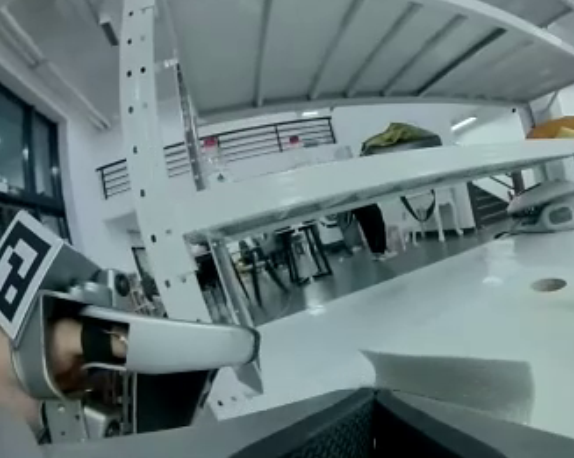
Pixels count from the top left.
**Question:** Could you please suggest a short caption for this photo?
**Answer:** Gripper beside white metal shelving

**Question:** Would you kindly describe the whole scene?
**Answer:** A wide-angle view looks past a white metal shelving unit into a bright indoor space with tables, chairs and a dark railing higher up. A gripper part and a black-and-white square marker are at the left, and a few items rest on the shelves.

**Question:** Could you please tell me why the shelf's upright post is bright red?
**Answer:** It's actually white, not red.

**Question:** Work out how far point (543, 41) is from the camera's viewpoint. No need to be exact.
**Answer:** 21 inches

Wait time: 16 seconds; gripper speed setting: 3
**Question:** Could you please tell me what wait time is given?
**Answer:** The wait time given is 16 seconds.

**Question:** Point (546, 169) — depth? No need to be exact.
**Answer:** 44 inches

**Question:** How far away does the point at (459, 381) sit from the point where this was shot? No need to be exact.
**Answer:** 6 inches

